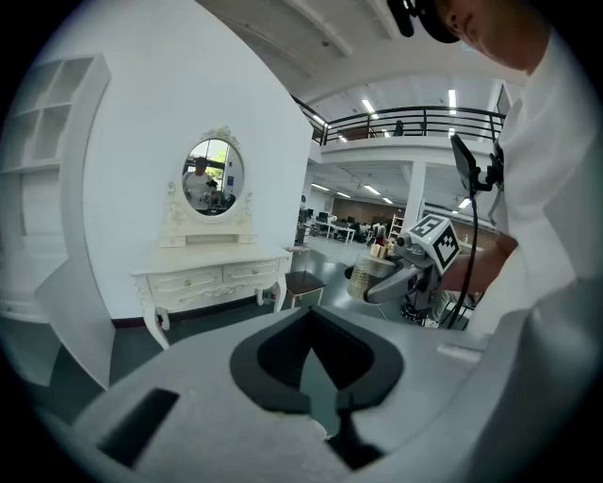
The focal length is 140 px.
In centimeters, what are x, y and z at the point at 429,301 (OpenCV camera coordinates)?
(21.5, 10.4, 18.6)

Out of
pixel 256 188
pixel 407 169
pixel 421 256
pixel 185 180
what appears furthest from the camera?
pixel 407 169

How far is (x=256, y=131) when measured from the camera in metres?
0.99

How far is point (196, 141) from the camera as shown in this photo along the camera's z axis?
742mm

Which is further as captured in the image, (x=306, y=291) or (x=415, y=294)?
(x=306, y=291)

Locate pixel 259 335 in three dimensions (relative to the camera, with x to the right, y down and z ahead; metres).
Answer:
(-0.024, 0.052, 0.068)

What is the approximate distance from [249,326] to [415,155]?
7.110ft

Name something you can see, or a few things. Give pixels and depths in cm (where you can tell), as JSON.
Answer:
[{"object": "oval mirror", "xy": [212, 175]}, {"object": "bottle", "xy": [368, 280], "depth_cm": 18.3}]

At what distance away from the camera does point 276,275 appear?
1007 millimetres

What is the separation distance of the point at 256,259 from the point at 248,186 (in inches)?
24.83

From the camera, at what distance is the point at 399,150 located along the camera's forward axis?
56.14 inches

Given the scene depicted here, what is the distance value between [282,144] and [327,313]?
147.1 centimetres

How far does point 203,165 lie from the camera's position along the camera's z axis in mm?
847

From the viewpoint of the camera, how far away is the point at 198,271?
0.66 metres

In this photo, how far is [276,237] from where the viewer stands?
1.42 m

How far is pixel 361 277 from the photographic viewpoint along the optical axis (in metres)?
0.19

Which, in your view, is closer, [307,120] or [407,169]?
[307,120]

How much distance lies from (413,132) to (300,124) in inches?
73.66
